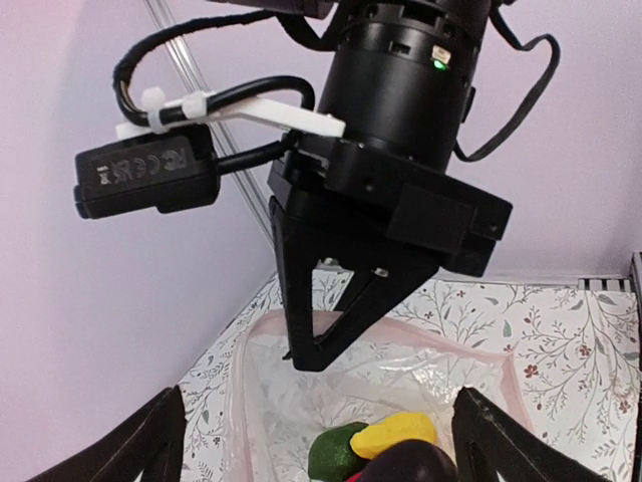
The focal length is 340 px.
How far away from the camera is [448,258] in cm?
10.7

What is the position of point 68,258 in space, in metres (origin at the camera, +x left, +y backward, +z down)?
(0.410, -0.460, 0.036)

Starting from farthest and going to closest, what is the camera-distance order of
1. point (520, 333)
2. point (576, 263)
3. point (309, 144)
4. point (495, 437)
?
point (576, 263)
point (520, 333)
point (309, 144)
point (495, 437)

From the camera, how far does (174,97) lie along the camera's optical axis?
61.4 cm

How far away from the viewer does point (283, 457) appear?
381 millimetres

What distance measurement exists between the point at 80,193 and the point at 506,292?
0.520 meters

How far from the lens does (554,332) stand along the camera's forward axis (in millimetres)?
361

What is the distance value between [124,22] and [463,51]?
2.272ft

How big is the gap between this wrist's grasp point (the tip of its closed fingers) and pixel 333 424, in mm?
363

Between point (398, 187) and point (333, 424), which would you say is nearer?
point (398, 187)

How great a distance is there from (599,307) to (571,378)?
11.9 centimetres

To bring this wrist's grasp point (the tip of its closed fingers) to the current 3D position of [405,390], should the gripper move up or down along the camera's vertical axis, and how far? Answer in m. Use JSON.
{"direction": "down", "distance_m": 0.145}

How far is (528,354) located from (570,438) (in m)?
0.127

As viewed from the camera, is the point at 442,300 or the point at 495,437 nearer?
the point at 495,437

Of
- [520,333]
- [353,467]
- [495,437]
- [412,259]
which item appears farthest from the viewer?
[520,333]

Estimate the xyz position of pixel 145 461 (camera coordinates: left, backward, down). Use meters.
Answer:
(0.045, -0.068, 0.058)

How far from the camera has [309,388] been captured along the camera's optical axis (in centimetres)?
46.5

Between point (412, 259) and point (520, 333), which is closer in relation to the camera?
point (412, 259)

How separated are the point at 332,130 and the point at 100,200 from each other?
0.260 feet

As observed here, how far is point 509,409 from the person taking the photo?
1.033ft

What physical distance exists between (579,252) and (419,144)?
0.506 meters

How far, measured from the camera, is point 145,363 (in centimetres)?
55.9

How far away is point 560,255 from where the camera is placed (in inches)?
18.02

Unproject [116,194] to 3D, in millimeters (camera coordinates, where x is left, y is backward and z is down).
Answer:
(65, -97, -14)

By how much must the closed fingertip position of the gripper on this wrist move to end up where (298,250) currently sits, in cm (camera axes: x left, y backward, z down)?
(0.7, -2.4, -4.7)

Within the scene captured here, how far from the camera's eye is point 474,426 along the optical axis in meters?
0.077

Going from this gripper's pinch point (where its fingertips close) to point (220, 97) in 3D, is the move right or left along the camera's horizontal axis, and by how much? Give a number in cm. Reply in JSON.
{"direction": "left", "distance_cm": 2.9}
